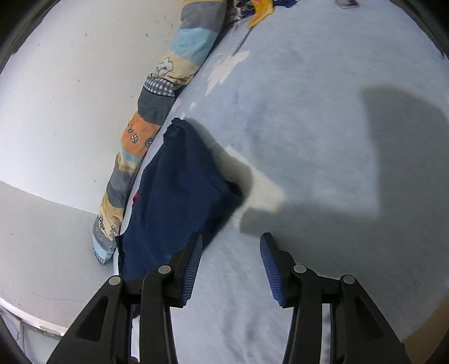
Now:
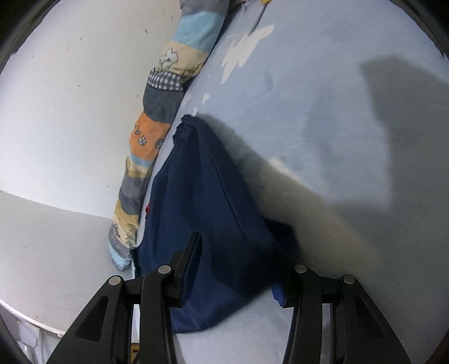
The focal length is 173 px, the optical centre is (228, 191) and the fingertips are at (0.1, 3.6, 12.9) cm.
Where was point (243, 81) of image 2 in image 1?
[221, 94]
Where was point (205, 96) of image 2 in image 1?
[192, 104]
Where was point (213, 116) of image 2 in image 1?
[196, 120]
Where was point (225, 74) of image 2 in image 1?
[209, 87]
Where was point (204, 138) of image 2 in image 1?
[191, 138]
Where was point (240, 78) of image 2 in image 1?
[219, 92]
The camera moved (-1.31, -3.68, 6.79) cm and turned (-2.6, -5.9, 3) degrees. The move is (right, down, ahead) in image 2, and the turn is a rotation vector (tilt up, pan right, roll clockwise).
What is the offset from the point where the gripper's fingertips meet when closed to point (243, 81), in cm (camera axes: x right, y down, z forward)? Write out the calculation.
In image 1: (221, 94)
Lens distortion: too large to triangulate
Estimated depth ≈ 16.0 cm
Right of the camera ≈ 1.6 cm
Down from the camera ≈ -12.0 cm
Offset = (right, down, depth) - fingertips = (1.6, -12.0, 16.0) - (0.1, 3.6, 12.9) = (1.5, -15.6, 3.1) cm
Would the fingertips close on that exact spot? no
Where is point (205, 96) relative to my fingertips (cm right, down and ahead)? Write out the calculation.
In image 1: (192, 104)
Lens distortion: too large to triangulate
Estimated depth ≈ 26.7 cm
Right of the camera ≈ -3.9 cm
Down from the camera ≈ -16.7 cm
Offset = (right, down, depth) - fingertips = (-3.9, -16.7, 26.7) - (0.1, 3.6, 12.9) = (-4.0, -20.3, 13.8) cm
Would the fingertips close on that exact spot? no
